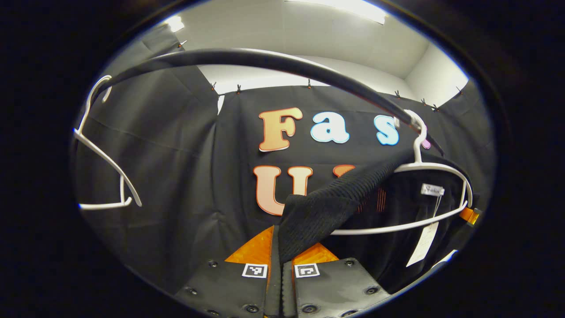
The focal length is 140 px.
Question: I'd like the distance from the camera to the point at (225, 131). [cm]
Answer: Roughly 89.4 cm

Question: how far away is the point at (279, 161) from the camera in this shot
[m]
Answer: Roughly 0.780 m

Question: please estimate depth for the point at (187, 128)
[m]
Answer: Roughly 0.621 m

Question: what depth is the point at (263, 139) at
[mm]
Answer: Roughly 843 mm

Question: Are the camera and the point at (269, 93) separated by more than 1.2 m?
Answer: No

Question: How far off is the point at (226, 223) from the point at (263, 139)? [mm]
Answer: Roughly 636 mm

